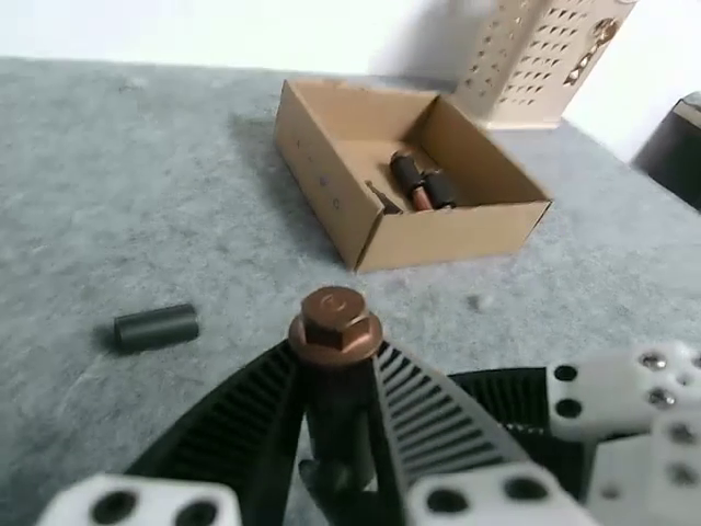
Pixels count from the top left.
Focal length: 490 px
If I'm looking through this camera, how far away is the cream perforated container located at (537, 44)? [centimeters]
Close to 47.9 centimeters.

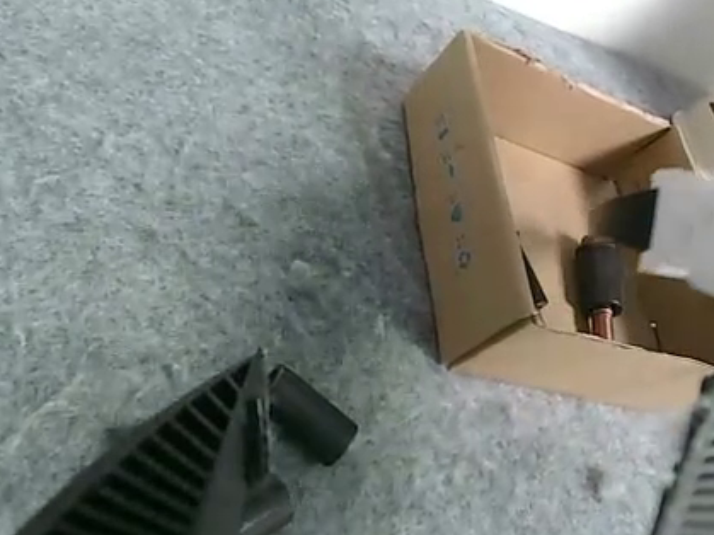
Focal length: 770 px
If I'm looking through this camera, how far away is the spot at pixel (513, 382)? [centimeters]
Close to 33.4 centimeters.

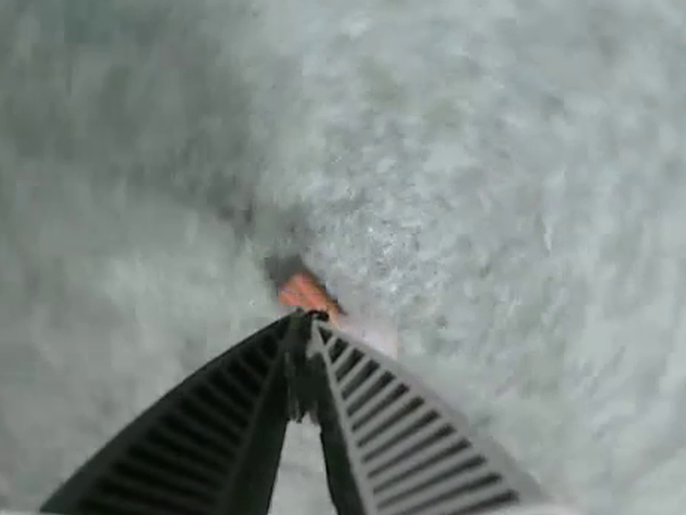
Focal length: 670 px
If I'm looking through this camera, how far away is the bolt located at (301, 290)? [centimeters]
Close to 15.6 centimeters.

